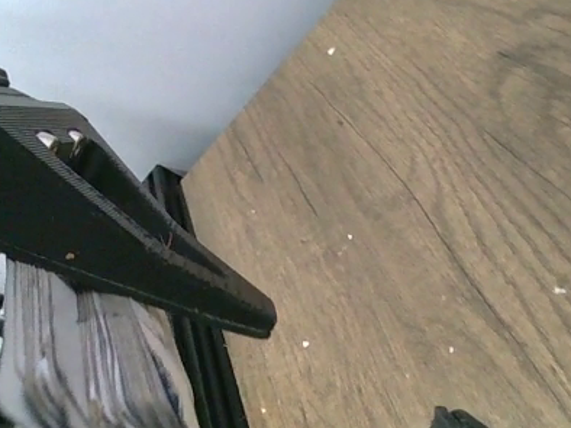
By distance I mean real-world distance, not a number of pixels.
Question: How far is the spot at (97, 38) located from the spot at (509, 108)?
Answer: 40 cm

Question: What is the depth value of the spot at (196, 285)?
Answer: 12 cm

Question: Tell me if the spot at (509, 108) is farther away than the spot at (97, 38).
Answer: nope

Question: Need the camera-distance difference: the spot at (449, 9) minus the spot at (545, 250).
Answer: 12 cm

Question: Judging from the image, how far is the spot at (545, 250) from the spot at (357, 95)?
Answer: 21 cm

Question: How much distance separates the camera from the spot at (528, 34)?
Answer: 36 cm

Question: Calculate the distance from the spot at (528, 34) to the spot at (449, 9).
Answer: 8 cm

